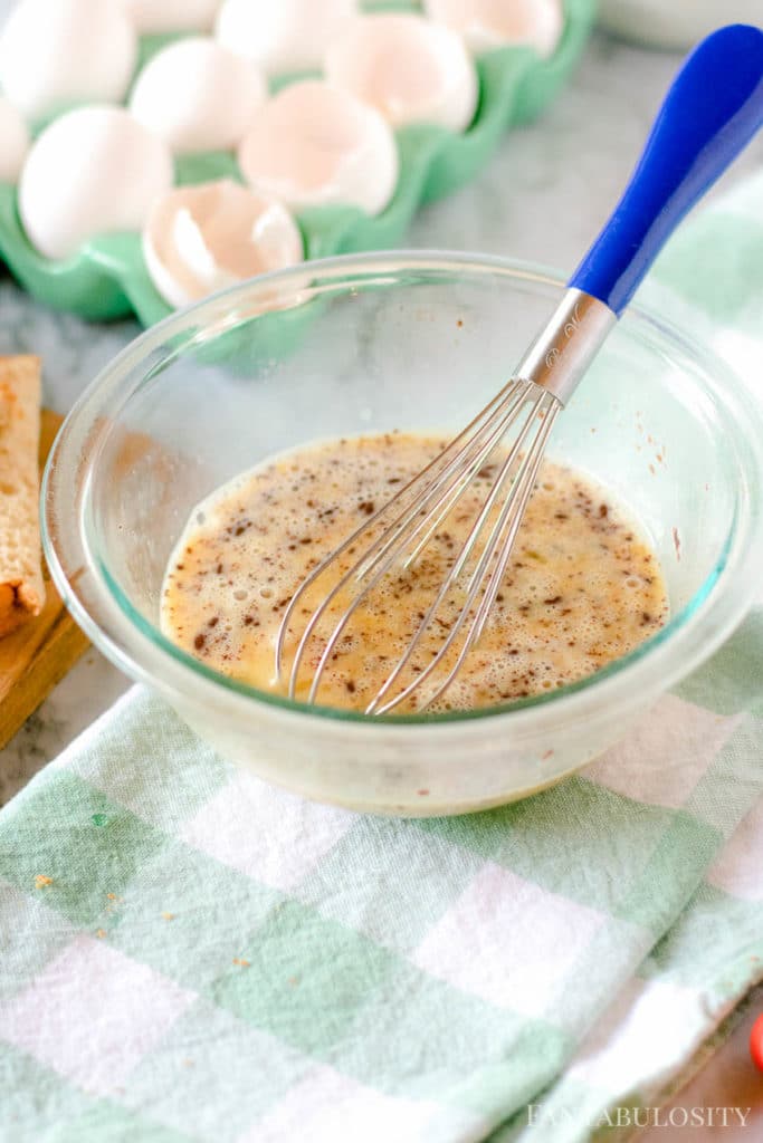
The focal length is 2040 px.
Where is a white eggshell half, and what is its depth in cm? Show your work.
Position in the image: (321, 150)
Edges: (248, 132), (398, 169)
Apparent size = sqrt((398 - 248)^2 + (169 - 132)^2) = 154 px
True size ≈ 4.3 cm
Depth = focal length * true size / apparent size = 2040 * 4.3 / 154 = 57.0 cm
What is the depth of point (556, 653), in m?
0.430
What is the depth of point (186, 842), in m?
0.425
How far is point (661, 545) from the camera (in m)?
0.461
